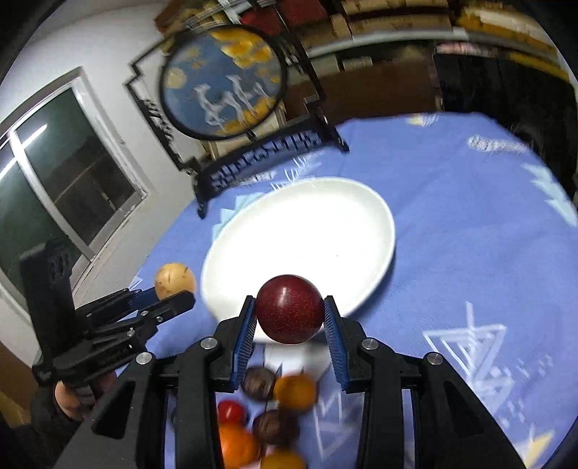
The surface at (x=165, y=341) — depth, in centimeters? 27.8
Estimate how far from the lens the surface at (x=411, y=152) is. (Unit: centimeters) 36.6
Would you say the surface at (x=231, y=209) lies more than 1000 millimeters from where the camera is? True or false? False.
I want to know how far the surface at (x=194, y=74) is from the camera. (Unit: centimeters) 36.0
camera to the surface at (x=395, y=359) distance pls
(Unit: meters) 0.063
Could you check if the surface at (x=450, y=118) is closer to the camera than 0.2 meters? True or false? False.
